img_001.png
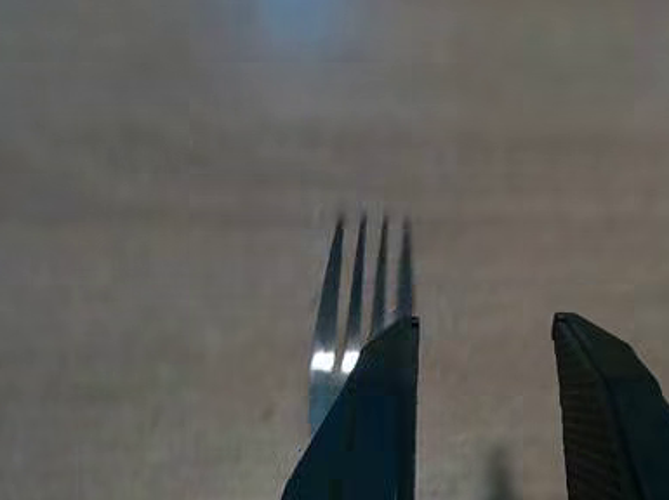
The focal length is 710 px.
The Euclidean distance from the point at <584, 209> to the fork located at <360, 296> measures 6 centimeters.
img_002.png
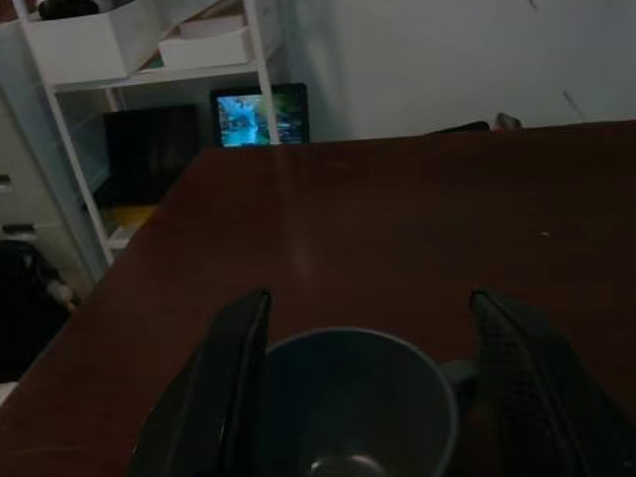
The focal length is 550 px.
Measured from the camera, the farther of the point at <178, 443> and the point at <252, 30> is the point at <252, 30>.
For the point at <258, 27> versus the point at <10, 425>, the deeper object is the point at <258, 27>.
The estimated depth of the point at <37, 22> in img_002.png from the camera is 118 centimeters.
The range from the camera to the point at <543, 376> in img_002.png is 8 centimeters.
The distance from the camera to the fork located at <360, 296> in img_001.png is 16 centimeters.
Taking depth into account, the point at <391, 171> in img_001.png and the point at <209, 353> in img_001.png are 6 centimeters apart.
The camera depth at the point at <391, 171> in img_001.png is 17 centimeters.
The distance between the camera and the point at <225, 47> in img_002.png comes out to 115 centimeters.
